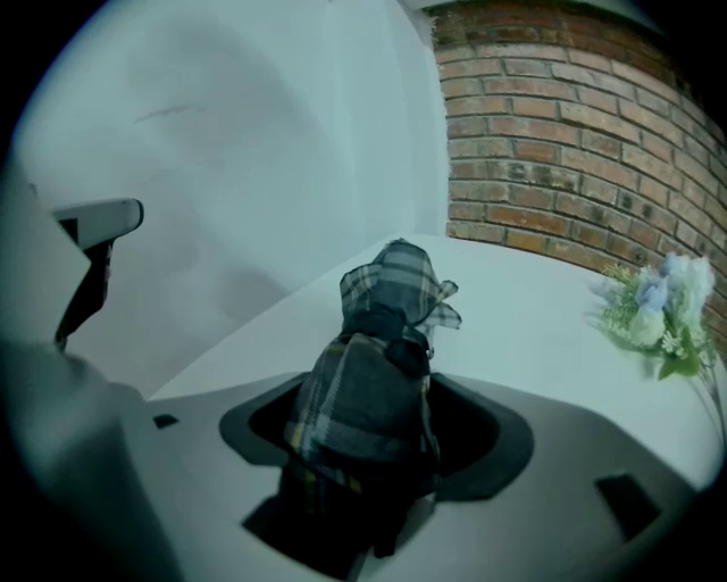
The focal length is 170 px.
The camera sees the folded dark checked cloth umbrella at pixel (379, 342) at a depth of 102 mm.
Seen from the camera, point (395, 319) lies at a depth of 112 mm.
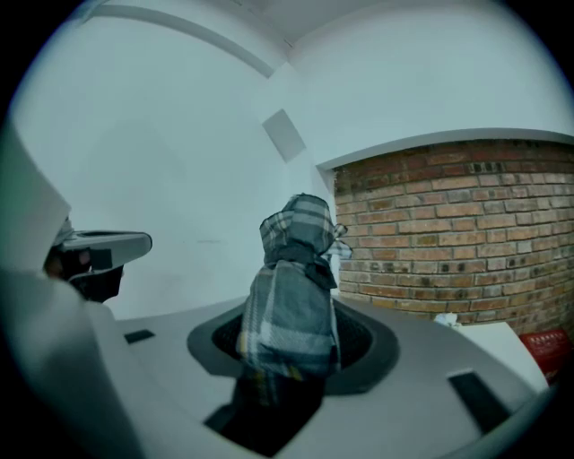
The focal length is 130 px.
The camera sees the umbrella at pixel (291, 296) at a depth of 72 mm.
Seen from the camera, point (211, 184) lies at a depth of 406 mm.
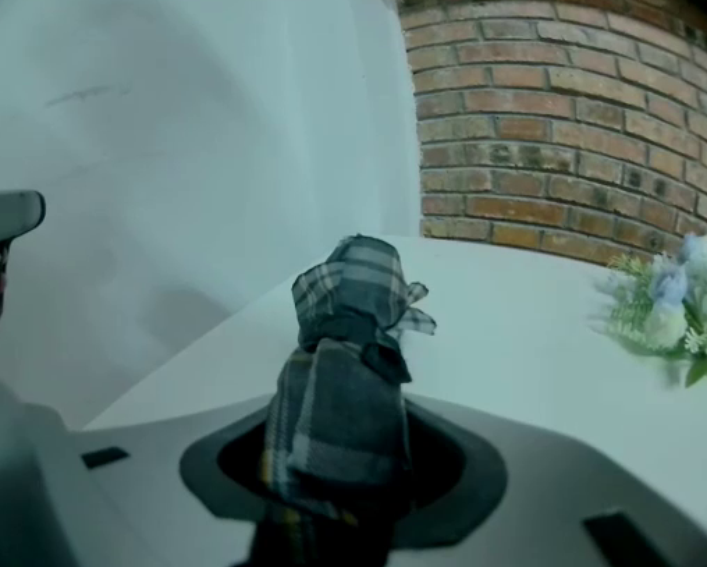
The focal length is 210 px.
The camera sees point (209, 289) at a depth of 259 mm.
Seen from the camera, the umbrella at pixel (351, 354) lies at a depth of 83 mm.
